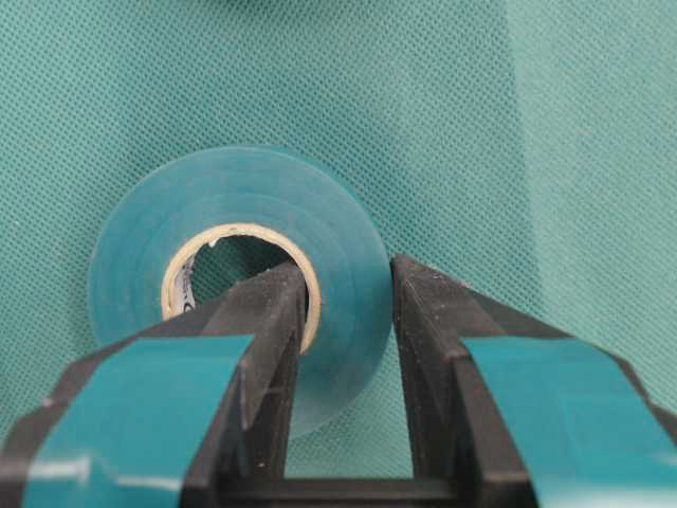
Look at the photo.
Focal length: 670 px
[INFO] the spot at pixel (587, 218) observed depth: 17.1 centimetres.
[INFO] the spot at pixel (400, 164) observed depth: 16.9 centimetres.
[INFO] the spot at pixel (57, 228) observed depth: 17.2 centimetres.
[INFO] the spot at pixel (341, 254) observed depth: 15.5 centimetres.
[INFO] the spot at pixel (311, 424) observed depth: 16.2 centimetres.
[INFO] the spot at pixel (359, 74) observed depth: 16.5 centimetres.
